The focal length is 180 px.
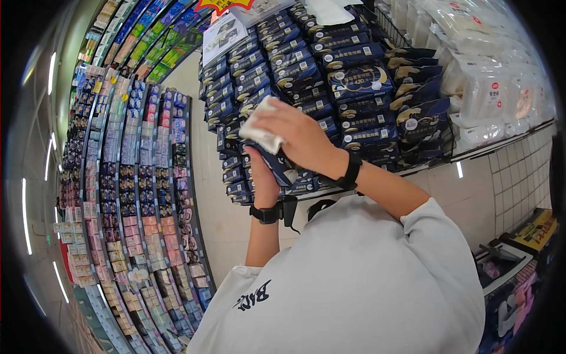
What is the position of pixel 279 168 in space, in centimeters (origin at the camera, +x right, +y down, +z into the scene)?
(-1.5, -1.5, 34.3)

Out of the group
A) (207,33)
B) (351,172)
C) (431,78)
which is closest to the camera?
(351,172)

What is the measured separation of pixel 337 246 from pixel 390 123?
38.7 cm

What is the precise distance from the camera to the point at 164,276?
64.22 inches

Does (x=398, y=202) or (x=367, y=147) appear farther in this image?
(x=367, y=147)

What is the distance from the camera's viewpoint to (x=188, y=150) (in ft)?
7.96

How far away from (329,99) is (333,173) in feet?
0.92

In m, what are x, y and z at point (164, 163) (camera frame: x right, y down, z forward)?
(-1.664, -0.175, 2.037)

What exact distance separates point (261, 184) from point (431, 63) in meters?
0.65

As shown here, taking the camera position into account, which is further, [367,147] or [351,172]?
[367,147]

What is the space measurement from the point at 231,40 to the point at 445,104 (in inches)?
30.45

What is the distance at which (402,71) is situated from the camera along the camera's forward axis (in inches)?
15.04

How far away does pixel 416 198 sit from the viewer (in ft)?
0.92

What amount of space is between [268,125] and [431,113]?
50.4cm

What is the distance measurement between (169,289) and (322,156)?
2496 mm

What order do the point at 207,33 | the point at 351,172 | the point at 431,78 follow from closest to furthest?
1. the point at 351,172
2. the point at 431,78
3. the point at 207,33

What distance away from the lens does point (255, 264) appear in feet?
1.31

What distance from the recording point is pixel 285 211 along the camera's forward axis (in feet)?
1.30

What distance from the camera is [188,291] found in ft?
6.09

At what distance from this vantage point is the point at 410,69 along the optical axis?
376 mm

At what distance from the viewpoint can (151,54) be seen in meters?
2.82

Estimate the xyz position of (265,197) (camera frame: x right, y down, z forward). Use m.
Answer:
(-0.045, 0.042, 0.363)
